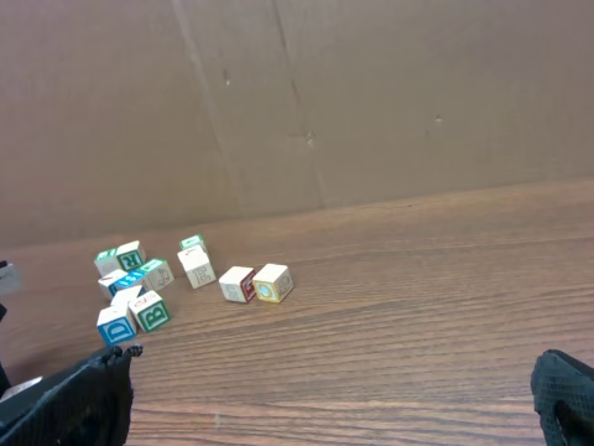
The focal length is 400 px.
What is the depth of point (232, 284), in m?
0.448
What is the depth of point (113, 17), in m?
0.571
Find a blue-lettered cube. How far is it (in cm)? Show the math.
Position in the image: (115, 317)
Edge pixels: (110, 306), (121, 340)
Size in the image = √((121 − 110)² + (340 − 306)²) = 36 px
Actual size ≈ 4.0 cm
Depth = focal length × actual size / size in the image = 400 × 4.0 / 36 = 44.4 cm
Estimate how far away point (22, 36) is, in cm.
61.0
